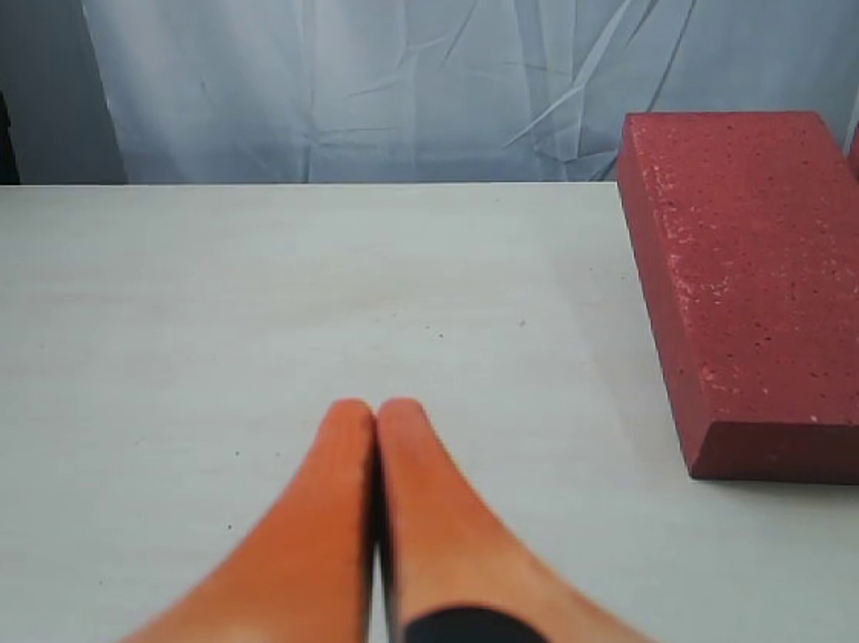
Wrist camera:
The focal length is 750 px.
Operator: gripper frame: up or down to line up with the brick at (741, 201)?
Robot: Down
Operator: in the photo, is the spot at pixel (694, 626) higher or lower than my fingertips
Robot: Lower
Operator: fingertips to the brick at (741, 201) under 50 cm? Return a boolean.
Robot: True
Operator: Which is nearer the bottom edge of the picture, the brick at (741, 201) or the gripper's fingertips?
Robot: The gripper's fingertips
